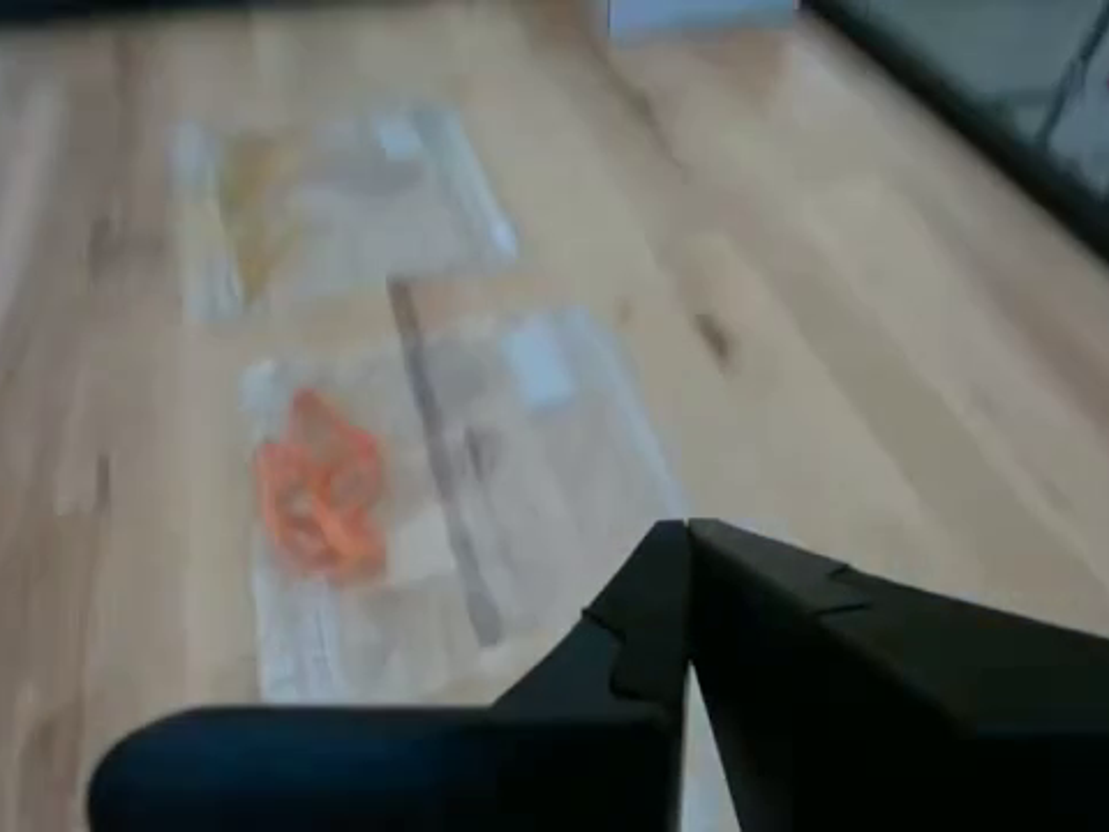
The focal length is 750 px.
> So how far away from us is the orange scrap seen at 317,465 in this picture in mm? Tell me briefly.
286 mm.
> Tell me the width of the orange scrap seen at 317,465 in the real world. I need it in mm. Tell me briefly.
Roughly 45 mm.
